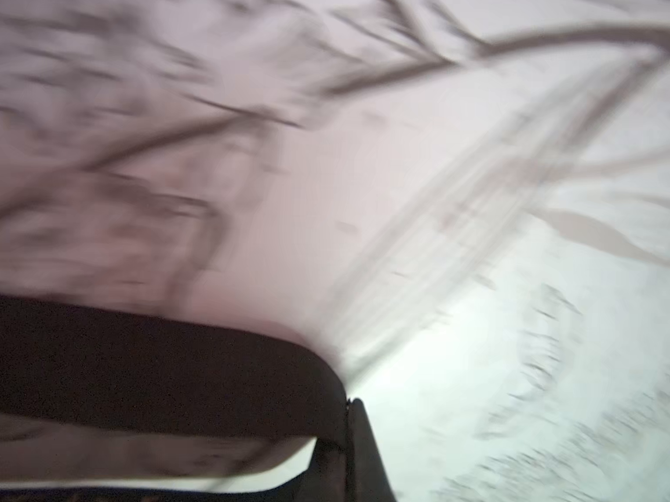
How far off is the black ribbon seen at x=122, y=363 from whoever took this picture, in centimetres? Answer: 8.1
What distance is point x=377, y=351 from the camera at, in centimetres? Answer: 10.3
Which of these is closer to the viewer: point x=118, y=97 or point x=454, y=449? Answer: point x=118, y=97
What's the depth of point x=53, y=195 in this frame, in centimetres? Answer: 7.3
